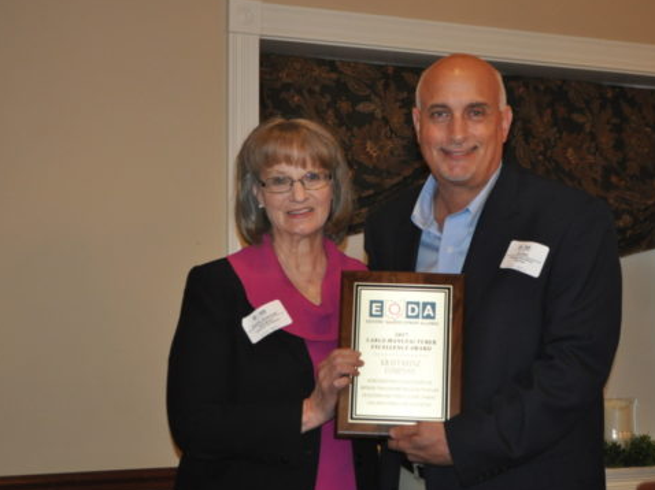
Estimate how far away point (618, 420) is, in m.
4.141
